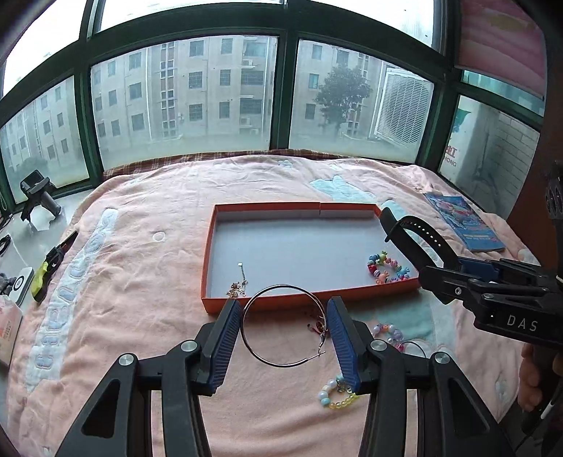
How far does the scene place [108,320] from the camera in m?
0.198

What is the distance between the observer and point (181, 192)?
1.482 ft

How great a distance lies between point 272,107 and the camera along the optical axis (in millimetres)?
579

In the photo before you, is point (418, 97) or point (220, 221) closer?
point (220, 221)

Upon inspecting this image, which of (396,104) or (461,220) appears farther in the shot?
(396,104)

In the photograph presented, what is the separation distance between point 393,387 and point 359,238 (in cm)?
32.9

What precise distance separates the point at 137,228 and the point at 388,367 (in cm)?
41.9

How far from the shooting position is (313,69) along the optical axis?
1.734 feet

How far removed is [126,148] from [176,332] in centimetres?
61.5

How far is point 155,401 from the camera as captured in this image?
0.458 feet

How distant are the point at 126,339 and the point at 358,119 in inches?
31.68

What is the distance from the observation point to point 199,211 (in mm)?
397

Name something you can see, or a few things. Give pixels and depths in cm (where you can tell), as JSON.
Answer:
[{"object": "thin wire hoop earring", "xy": [284, 326]}, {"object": "orange tray", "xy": [290, 302], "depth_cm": 23.6}, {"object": "pink bedspread", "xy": [139, 319], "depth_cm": 21.1}]

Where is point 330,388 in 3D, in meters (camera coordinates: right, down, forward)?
(0.046, 0.149, 0.167)

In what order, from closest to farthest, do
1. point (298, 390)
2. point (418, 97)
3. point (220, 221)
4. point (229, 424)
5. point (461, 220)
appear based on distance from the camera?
1. point (229, 424)
2. point (298, 390)
3. point (220, 221)
4. point (461, 220)
5. point (418, 97)

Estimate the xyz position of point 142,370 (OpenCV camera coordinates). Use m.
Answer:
(-0.053, 0.052, 0.059)

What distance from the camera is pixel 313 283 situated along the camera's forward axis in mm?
280

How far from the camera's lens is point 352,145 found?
0.712m
